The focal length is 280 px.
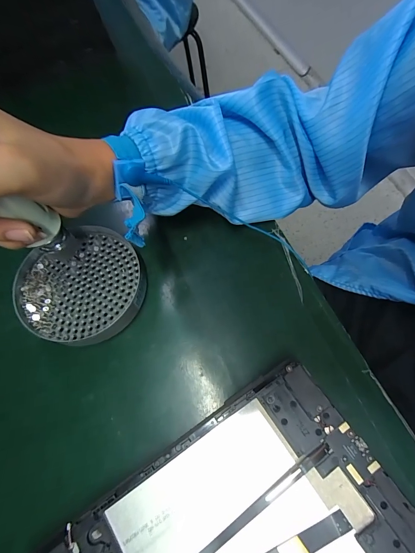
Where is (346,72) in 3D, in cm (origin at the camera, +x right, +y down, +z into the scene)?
(11.8, -16.5, 24.6)

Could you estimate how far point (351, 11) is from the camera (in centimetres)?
132.1

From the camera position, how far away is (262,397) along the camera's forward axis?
0.664 feet

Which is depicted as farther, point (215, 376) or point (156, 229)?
point (156, 229)

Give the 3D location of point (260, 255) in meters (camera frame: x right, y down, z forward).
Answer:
(0.056, -0.018, 0.285)

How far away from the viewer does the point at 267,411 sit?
19.8cm

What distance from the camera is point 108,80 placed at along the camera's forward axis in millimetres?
455

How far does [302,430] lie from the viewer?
0.615 ft

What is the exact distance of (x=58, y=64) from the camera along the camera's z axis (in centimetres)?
42.5

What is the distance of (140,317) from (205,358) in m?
0.07

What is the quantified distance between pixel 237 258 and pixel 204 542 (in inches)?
8.98

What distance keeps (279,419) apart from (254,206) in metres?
0.20

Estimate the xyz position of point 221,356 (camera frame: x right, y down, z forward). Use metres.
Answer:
(0.014, 0.074, 0.247)

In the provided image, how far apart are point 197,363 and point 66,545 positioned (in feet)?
0.49

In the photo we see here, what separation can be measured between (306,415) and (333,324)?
0.292 ft

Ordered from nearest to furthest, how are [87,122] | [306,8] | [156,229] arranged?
[156,229], [87,122], [306,8]

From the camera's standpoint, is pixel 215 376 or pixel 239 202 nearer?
pixel 215 376

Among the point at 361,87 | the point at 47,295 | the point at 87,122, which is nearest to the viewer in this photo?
the point at 361,87

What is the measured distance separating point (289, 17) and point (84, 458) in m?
1.80

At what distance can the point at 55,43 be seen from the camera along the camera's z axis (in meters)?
0.41

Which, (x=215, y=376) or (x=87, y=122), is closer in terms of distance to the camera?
(x=215, y=376)

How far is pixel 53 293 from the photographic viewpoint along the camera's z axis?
283 mm

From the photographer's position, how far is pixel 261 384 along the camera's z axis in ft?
0.69
